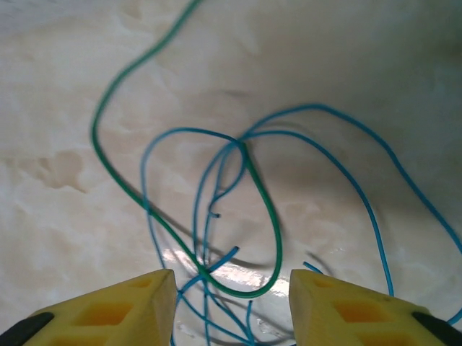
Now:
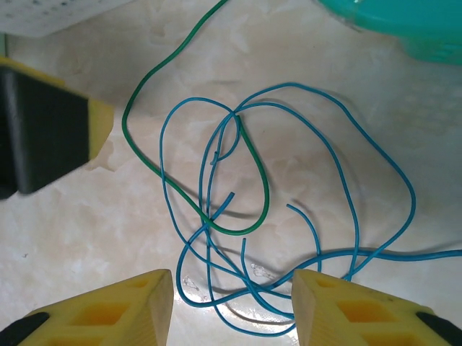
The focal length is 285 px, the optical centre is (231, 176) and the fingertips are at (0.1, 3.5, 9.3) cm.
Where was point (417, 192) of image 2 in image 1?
out of view
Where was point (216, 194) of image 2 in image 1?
[214, 237]
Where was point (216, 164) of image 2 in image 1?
[214, 201]
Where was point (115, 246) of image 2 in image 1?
[95, 279]
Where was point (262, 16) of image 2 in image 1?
[277, 1]
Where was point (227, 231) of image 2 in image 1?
[230, 290]
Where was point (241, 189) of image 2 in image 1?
[246, 234]
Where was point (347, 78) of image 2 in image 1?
[394, 105]
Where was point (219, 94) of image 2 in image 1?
[218, 110]
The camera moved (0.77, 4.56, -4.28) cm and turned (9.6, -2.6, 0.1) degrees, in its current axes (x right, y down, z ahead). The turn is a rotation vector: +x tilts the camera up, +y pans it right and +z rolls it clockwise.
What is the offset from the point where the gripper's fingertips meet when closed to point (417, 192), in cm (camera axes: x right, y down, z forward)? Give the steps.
In image 1: out of view, so can't triangulate
Depth by eye ≈ 14.6 cm
Right of the camera ≈ 9.7 cm
Down from the camera ≈ 0.9 cm
Offset = (right, down, depth) - fingertips = (9.7, 0.9, 14.6) - (0.1, 3.5, 9.3) = (9.6, -2.6, 5.3) cm
Between the fingers? no
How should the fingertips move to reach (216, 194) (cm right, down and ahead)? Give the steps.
In image 1: (214, 237)
Lens distortion: small
With the camera's turn undone = (214, 237) rotated by (-9.6, 2.6, -0.1) degrees = (227, 289)
Shift in y = 289 - 194 = 95 px
Pixels from centre = 289 - 176 = 113 px
Depth = (focal length * move down - pixels from centre * move ahead) / shift = (285 * 4.56 - 113 * (-4.28)) / 95 = (1299.6 - (-483.64)) / 95 = 1783.24 / 95 = 18.8 cm
Right of the camera = (x - centre x) * depth / focal length = (216 - 231) * 18.8 / 285 = -1.0 cm
Down from the camera = (y - centre y) * depth / focal length = (194 - 176) * 18.8 / 285 = 1.2 cm
Offset = (right, down, depth) - fingertips = (-1.0, 1.2, 18.8) - (0.1, 3.5, 9.3) = (-1.1, -2.3, 9.5) cm
Between the fingers? no
